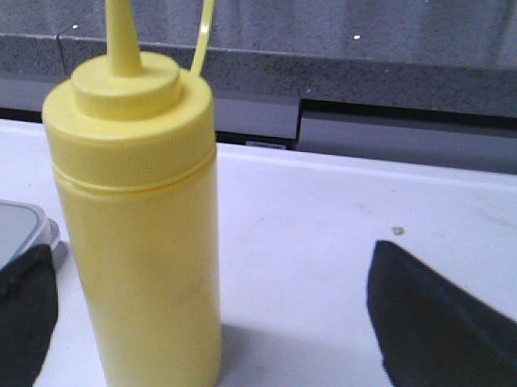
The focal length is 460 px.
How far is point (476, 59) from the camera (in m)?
0.358
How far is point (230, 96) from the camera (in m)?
0.429
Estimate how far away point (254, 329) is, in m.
0.271
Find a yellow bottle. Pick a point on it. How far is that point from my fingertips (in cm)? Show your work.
Where the fingertips would meet: at (223, 278), depth ≈ 11.7 cm
Yellow bottle: at (129, 124), depth ≈ 14.9 cm
Ahead = object depth − fingertip depth = 14.9 − 11.7 = 3.2 cm
Right of the fingertips ≈ -2.9 cm
Down from the fingertips ≈ -4.0 cm
Distance = √(ahead² + right² + down²) = √(3.2² + (-2.9)² + (-4.0)²) = 5.9 cm
